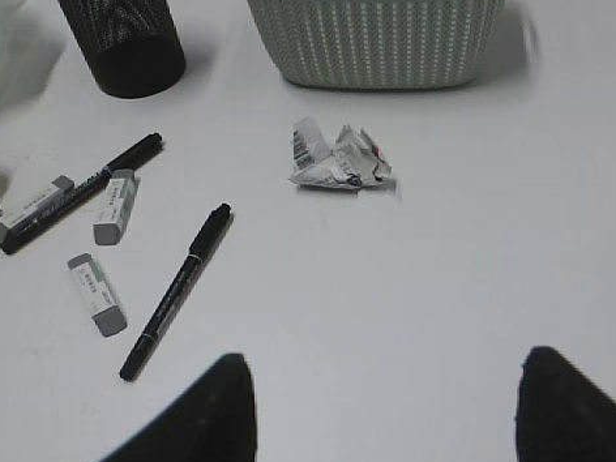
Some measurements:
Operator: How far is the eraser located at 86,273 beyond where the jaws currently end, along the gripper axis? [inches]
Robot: 10.5 in
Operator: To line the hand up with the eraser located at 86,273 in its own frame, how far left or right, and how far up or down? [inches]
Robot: 7.2 in to the left / 3.7 in down
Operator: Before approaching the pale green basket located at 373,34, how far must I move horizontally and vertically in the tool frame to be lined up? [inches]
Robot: 0.1 in to the left / 1.4 in up
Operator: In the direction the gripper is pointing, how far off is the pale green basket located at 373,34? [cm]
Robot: 39.2 cm
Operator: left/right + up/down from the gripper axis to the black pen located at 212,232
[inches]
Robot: 4.3 in to the left / 3.1 in down
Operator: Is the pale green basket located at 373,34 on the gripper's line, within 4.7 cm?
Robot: Yep
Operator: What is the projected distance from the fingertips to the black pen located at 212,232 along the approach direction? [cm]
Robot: 29.5 cm
